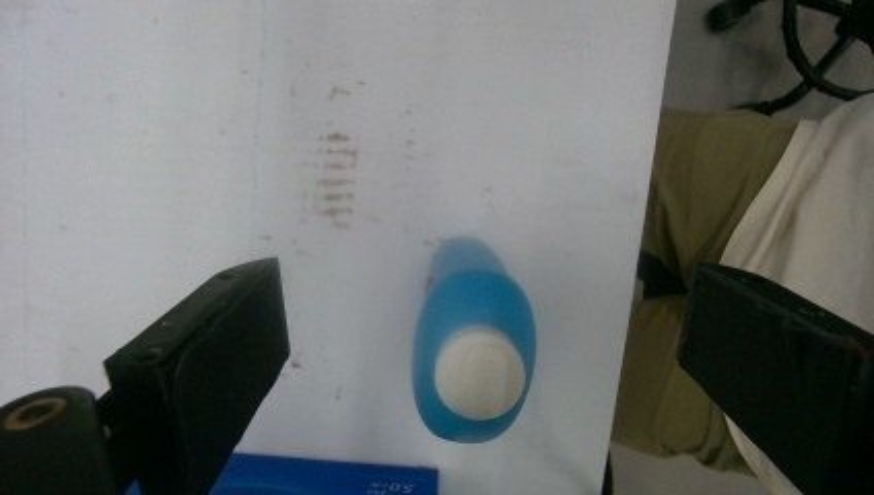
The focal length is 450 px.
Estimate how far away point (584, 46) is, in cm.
32.8
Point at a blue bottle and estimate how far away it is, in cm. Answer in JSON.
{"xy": [475, 345], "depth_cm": 15.7}
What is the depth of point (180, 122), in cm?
33.7
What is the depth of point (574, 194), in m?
0.339
